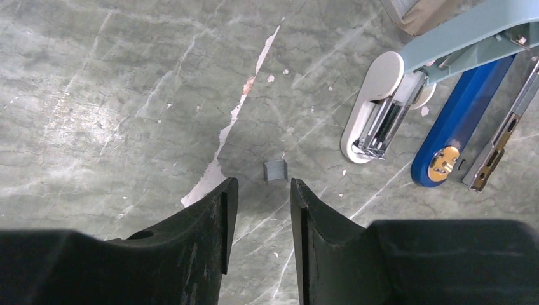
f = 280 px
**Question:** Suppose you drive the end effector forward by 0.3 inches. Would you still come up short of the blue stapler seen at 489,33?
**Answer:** Yes.

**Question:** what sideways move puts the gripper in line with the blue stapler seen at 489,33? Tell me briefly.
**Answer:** Should be 3.4 inches to the right.

